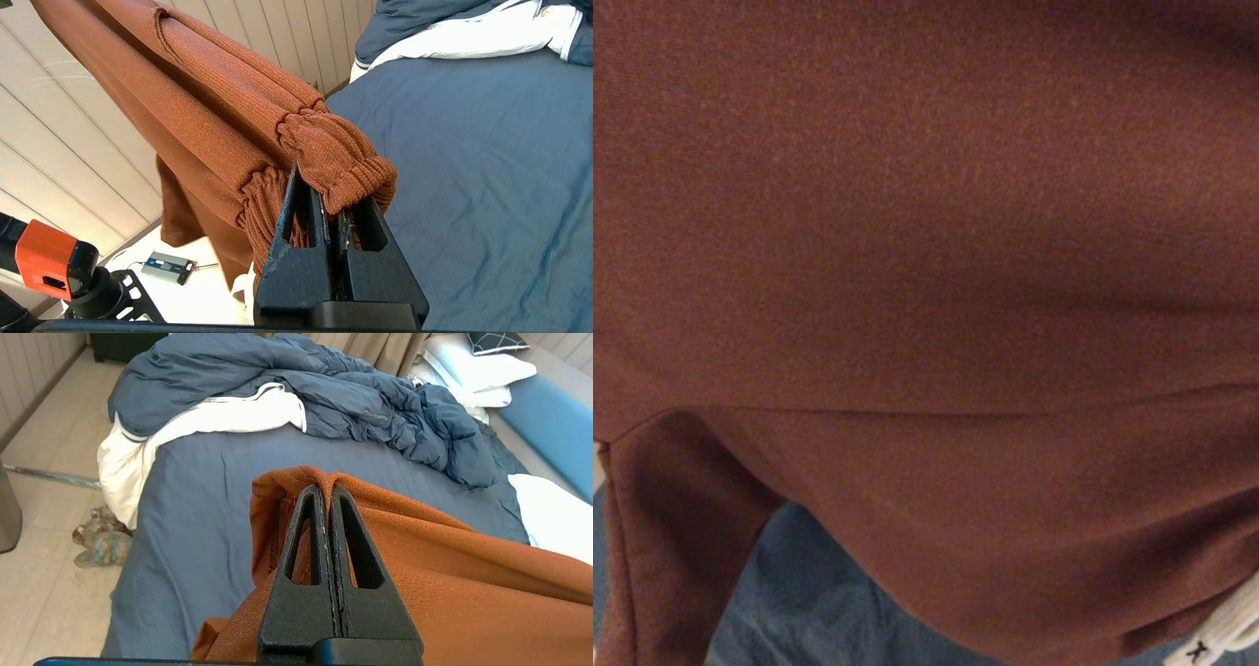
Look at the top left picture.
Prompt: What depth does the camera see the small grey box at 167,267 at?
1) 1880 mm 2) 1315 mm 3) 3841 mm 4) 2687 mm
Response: 2

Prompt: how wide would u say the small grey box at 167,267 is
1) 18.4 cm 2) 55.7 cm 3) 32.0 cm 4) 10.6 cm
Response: 4

